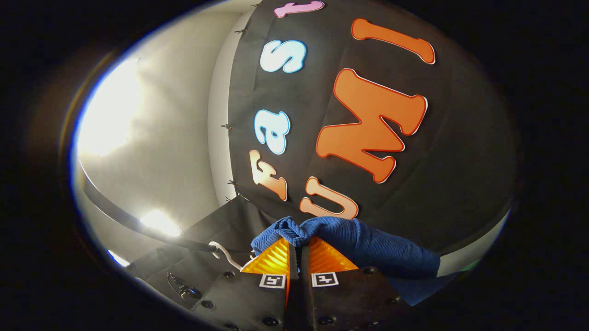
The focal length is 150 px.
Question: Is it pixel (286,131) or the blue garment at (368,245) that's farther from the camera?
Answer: pixel (286,131)

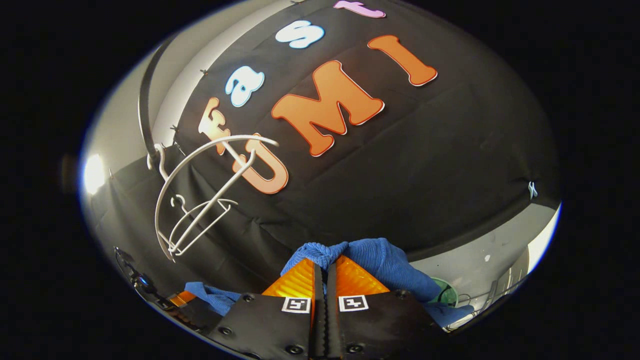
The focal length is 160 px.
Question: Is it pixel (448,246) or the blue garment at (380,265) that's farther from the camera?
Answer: pixel (448,246)

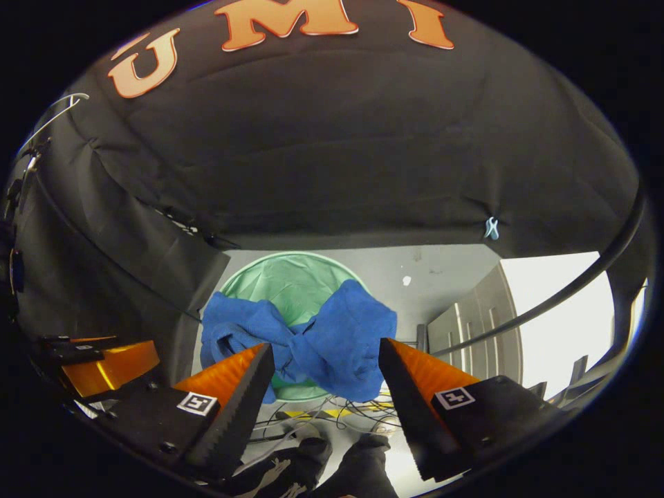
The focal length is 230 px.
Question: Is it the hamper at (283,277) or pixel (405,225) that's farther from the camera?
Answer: pixel (405,225)

